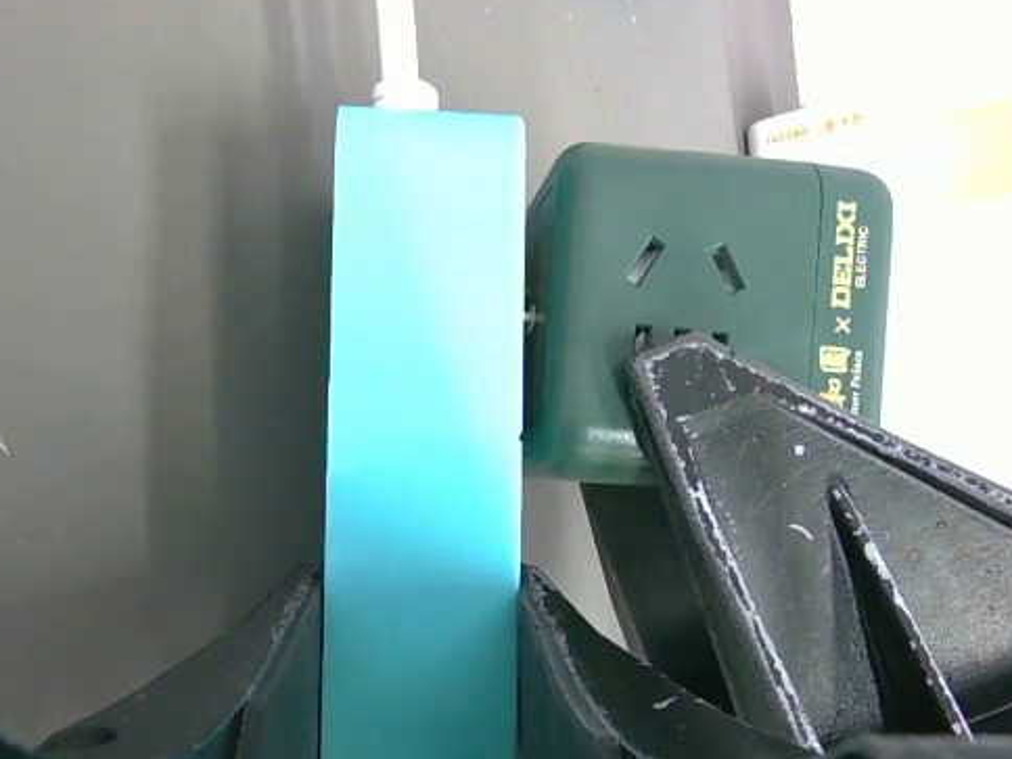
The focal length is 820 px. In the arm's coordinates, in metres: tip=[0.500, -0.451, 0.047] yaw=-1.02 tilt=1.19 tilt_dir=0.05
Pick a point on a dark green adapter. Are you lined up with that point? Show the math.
Dark green adapter: at (655, 245)
Going straight down, the gripper lands at: (332, 580)
Offset right in the image ≈ 0.017 m
Offset up in the image ≈ 0.058 m
Image right, in the arm's axes = (cos(yaw), sin(yaw)) = (cos(-1.02), sin(-1.02)) = (0.523, -0.852)
Image up, in the arm's axes = (-sin(yaw), cos(yaw)) = (0.852, 0.523)
Move = offset right · image right + offset up · image up = 0.017 · (0.523, -0.852) + 0.058 · (0.852, 0.523) = (0.058, 0.016) m
New position = tip + move = (0.500, -0.451) + (0.058, 0.016) = (0.558, -0.435) m
Distance to move = √(0.058² + 0.016²) = 0.060 m
Lined up (within 0.02 m)? 0.060 ≥ 0.02, so no
